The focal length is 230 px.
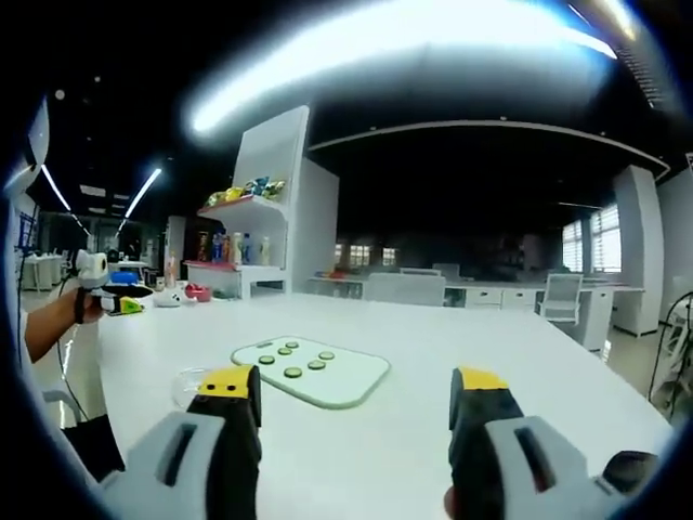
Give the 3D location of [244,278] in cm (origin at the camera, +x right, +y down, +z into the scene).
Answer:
(-56.9, 9.1, 103.5)

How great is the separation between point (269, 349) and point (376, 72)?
2.652m

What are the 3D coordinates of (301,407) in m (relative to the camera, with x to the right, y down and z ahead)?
(-0.078, 0.202, 0.259)

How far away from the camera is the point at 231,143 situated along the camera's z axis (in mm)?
2942

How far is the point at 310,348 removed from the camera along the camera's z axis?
47.8cm

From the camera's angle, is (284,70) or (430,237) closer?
(284,70)

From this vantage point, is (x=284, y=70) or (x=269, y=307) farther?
(x=284, y=70)

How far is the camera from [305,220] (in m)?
3.357

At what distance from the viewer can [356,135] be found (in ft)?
9.620

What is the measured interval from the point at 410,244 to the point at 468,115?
235.2 cm

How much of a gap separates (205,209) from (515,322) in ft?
6.133

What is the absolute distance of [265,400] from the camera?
263 millimetres

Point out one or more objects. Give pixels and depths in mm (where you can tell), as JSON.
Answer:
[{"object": "pale green cutting board", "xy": [352, 379], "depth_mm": 344}, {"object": "clear petri dish", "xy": [193, 381]}]

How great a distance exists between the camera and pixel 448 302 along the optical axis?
242.8 cm

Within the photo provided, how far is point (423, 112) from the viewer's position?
2.367 m

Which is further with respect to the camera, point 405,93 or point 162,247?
point 162,247

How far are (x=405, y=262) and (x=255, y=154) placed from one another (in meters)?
3.039

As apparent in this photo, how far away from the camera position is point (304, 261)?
10.853 feet
